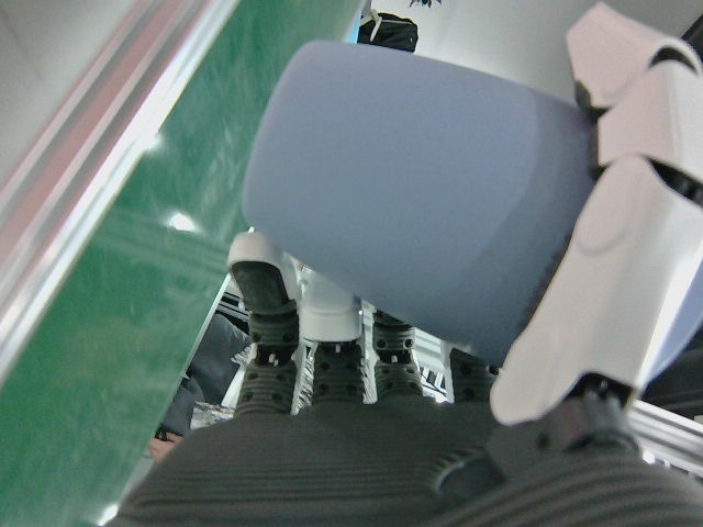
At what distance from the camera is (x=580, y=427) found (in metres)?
0.071

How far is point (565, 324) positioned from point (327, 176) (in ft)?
0.200

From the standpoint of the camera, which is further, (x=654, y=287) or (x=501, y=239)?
(x=501, y=239)

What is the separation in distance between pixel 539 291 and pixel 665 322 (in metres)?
0.033

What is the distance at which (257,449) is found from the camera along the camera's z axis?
95mm

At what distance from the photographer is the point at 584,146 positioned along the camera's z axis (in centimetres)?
10.4

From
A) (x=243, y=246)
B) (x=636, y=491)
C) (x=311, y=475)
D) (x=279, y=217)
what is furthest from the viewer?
(x=243, y=246)

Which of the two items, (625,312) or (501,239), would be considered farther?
(501,239)

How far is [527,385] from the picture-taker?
8.2cm

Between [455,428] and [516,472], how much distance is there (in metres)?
0.021

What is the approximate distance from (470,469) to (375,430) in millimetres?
21

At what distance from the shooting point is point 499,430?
8.3 cm

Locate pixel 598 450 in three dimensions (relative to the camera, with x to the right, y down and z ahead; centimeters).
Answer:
(3.4, 2.5, 7.0)

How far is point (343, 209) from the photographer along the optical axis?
0.116m

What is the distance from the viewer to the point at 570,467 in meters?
0.069

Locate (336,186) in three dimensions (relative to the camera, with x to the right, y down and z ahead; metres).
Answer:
(-0.004, -0.018, 0.116)

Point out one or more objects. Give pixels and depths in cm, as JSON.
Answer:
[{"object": "cup", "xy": [430, 209], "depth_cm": 10.9}]

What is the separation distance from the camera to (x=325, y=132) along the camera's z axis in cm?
11.6
